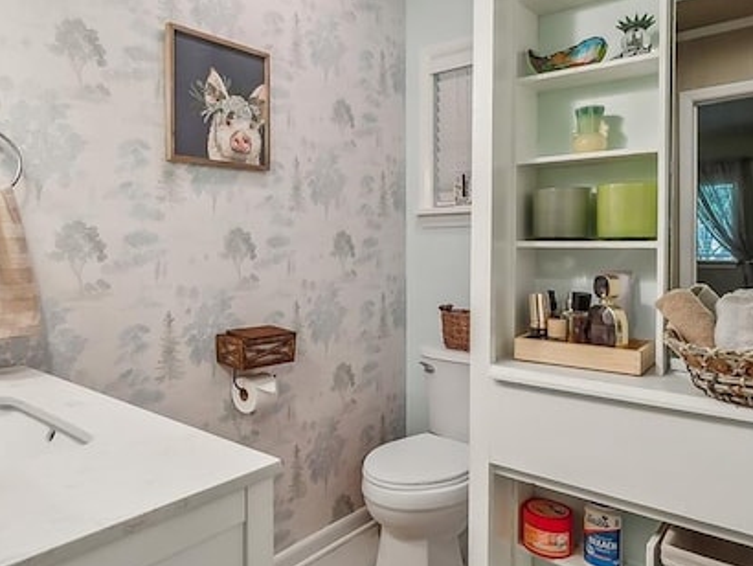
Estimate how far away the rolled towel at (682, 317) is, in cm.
120.8
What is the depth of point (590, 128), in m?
1.546
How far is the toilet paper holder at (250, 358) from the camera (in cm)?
179.6
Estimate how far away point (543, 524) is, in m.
1.548
